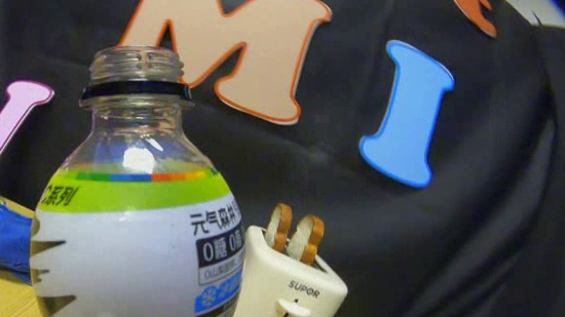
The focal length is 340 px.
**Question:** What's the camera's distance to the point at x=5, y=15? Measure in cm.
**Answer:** 47.7 cm

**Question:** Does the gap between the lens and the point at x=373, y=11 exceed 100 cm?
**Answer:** no

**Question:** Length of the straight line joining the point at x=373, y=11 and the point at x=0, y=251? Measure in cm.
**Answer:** 77.9 cm

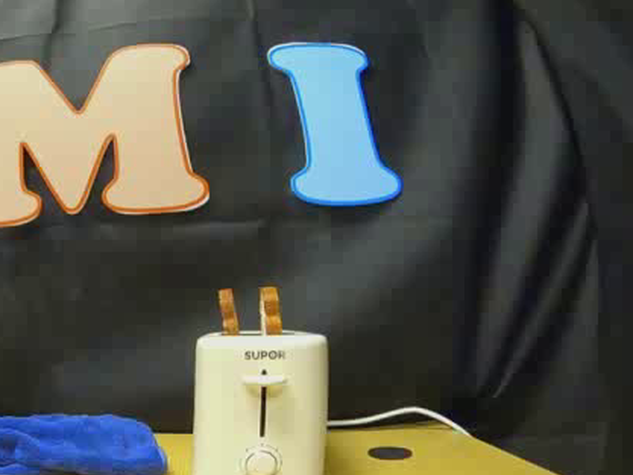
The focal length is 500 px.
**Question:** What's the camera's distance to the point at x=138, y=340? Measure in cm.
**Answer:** 68.8 cm

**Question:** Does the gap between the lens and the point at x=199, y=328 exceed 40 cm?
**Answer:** yes

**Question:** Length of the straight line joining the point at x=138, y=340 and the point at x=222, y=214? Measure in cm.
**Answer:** 25.3 cm

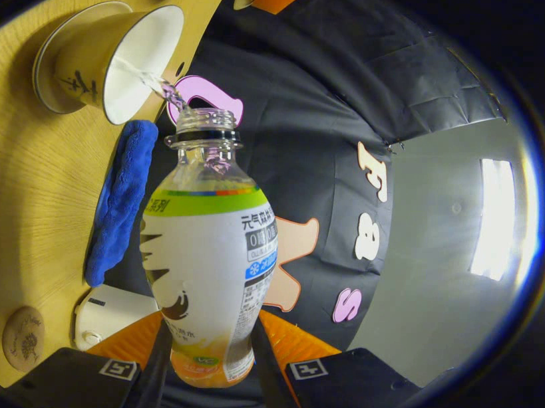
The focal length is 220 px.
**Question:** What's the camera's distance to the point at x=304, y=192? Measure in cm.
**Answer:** 84.6 cm

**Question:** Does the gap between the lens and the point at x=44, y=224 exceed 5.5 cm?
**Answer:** yes

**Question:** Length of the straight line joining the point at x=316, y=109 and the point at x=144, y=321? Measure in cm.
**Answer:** 116.8 cm

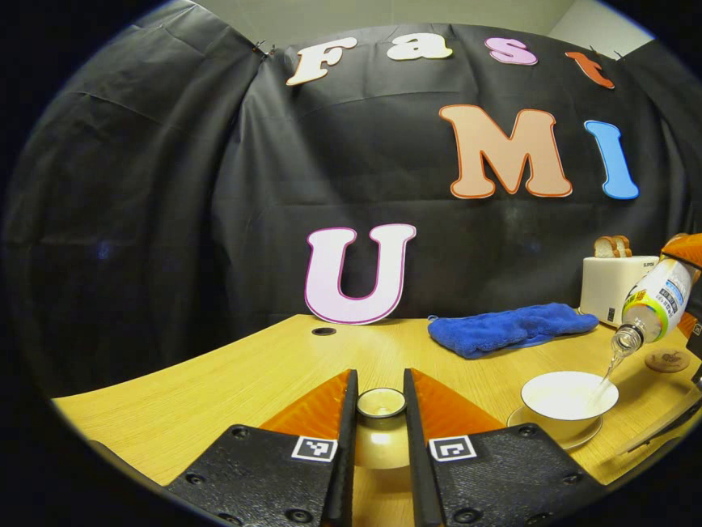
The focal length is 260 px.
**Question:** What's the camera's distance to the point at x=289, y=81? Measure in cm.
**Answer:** 72.2 cm

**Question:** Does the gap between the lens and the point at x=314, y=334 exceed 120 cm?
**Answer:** no

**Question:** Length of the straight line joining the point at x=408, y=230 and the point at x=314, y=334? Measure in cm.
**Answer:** 38.1 cm

